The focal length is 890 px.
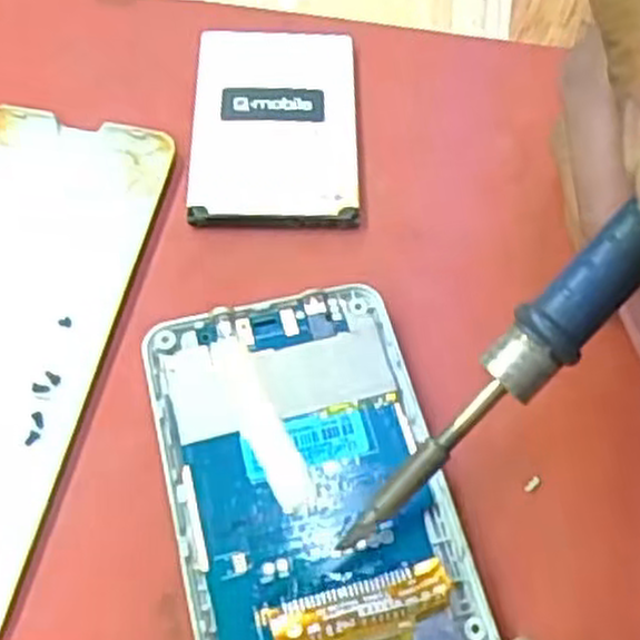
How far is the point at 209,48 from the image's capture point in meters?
0.232

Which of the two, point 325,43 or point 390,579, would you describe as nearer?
point 390,579

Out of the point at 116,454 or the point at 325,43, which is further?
the point at 325,43

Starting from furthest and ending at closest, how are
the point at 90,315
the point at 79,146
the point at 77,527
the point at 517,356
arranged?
the point at 79,146
the point at 90,315
the point at 77,527
the point at 517,356

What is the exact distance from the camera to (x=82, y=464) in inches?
7.03

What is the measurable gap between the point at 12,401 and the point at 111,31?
0.110m

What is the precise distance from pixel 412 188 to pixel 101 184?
74 millimetres

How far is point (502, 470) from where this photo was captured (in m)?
0.177

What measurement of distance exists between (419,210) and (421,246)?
0.011m

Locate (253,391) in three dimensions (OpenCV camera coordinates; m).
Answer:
(-0.013, 0.014, 0.179)

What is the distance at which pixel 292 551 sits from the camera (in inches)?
6.43

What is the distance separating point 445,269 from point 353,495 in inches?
2.40

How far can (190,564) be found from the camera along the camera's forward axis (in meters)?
0.163

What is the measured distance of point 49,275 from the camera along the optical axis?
201 millimetres

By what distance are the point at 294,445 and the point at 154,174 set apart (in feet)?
0.259

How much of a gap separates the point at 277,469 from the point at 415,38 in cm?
13.0

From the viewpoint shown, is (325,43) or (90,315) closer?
(90,315)

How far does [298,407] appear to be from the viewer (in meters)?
0.177

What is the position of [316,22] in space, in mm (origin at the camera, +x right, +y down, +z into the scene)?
(-1, -81, 240)

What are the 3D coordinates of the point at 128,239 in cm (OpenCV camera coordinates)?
(-4.3, -1.8, 20.6)

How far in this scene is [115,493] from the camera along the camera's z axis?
17.5 centimetres

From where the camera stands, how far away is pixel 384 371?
0.183m

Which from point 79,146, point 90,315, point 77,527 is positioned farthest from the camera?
point 79,146
